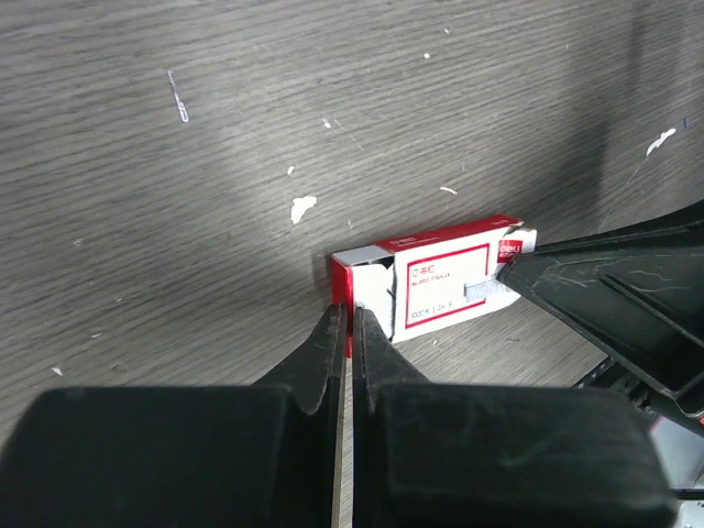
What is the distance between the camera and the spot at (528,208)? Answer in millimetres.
205 millimetres
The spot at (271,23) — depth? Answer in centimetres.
11.7 centimetres
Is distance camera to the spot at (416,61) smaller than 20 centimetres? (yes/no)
yes
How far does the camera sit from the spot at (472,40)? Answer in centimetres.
15.5 centimetres
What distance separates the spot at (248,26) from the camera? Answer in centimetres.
11.4 centimetres
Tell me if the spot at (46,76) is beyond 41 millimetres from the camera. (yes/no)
yes
